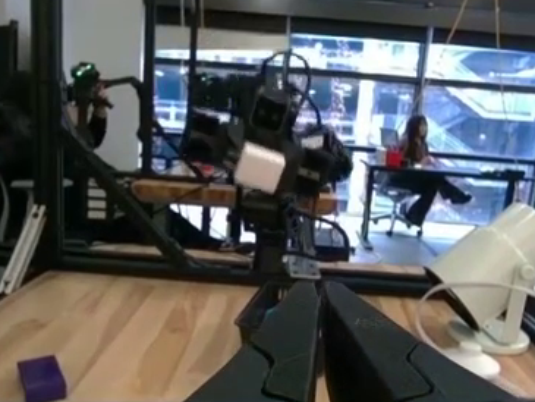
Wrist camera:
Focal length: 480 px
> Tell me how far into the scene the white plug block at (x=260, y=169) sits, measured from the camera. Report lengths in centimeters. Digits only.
54.4
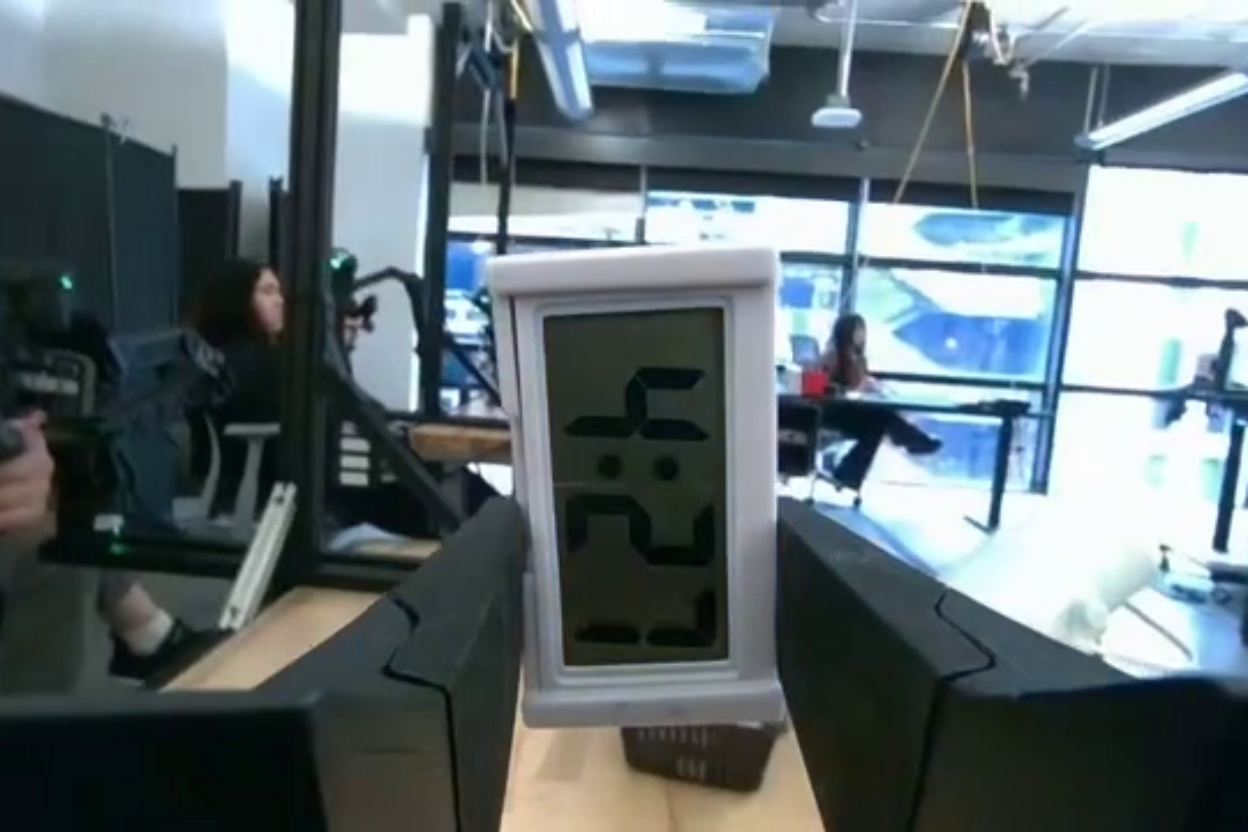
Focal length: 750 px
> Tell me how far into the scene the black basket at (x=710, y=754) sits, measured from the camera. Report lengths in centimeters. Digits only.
47.0
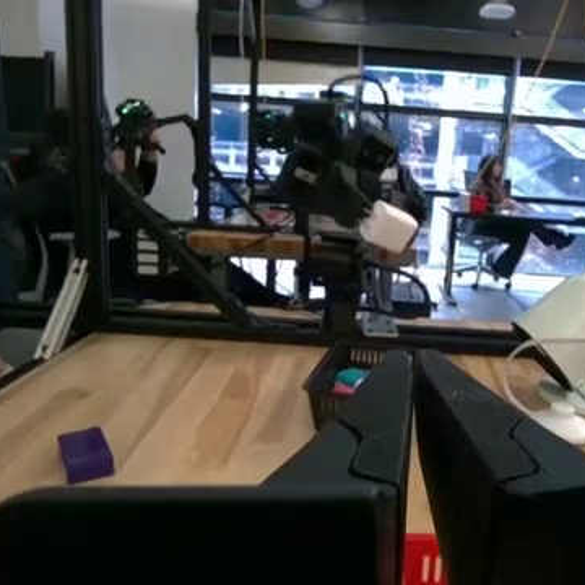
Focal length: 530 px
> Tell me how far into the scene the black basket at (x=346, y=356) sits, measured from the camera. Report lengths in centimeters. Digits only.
63.7
